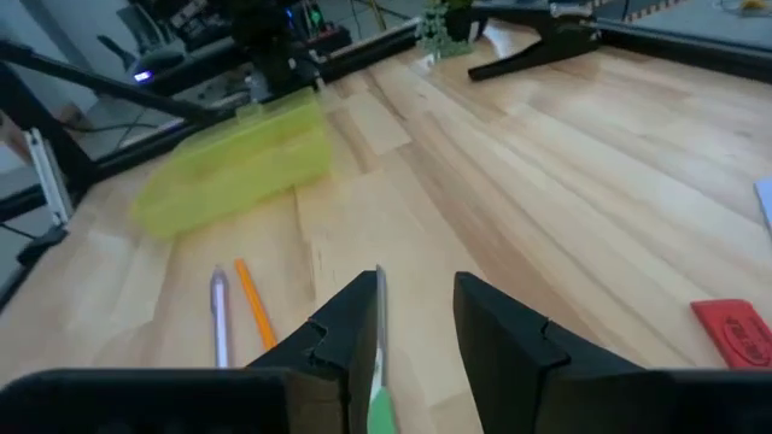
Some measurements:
Guess how far the slanting orange pencil is from the lens. Reply in plain English.

About 284 mm from the camera.

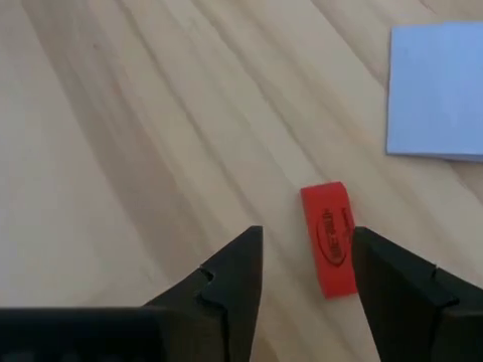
Guess how far the pale blue notepad is from the lens. Reply in plain English.

About 170 mm from the camera.

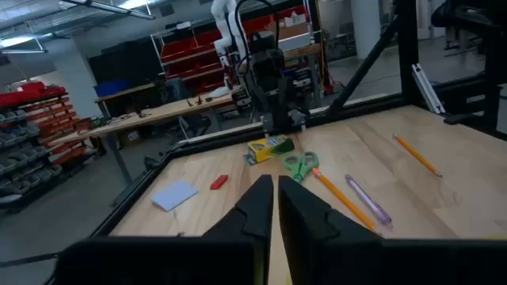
Guess how far the pale purple pen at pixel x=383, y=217 is from the lens. Reply in plain English.

About 339 mm from the camera.

